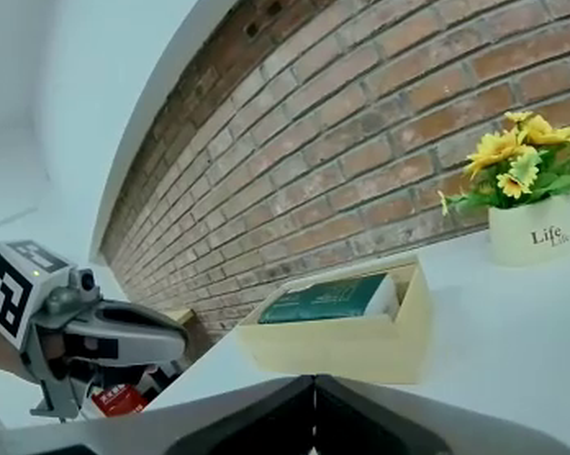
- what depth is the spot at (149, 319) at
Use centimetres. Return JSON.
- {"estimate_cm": 23.0}
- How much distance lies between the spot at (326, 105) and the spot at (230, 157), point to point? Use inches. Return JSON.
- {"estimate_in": 12.9}
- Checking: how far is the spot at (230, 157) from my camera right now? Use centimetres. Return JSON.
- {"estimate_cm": 71.9}
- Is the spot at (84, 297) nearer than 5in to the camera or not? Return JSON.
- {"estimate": false}
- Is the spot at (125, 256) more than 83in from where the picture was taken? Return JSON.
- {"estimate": false}
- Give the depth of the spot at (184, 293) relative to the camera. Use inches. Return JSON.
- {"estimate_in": 48.3}
